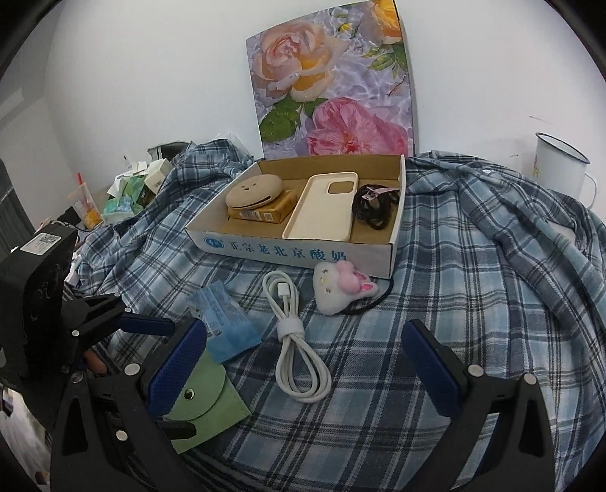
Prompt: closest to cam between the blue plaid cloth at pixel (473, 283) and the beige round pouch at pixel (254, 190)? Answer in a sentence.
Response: The blue plaid cloth is in front.

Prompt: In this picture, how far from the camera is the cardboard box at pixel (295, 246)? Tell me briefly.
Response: Somewhere near 19.7 centimetres.

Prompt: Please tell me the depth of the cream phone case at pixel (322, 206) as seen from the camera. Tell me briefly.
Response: Estimated at 28.4 centimetres.

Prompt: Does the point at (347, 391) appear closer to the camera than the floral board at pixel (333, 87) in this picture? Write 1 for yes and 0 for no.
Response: 1

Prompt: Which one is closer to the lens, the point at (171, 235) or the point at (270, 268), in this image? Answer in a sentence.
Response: The point at (270, 268) is nearer the lens.

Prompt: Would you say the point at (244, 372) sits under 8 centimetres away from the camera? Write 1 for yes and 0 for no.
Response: 0

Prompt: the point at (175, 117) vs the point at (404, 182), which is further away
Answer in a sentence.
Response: The point at (175, 117) is the more distant one.

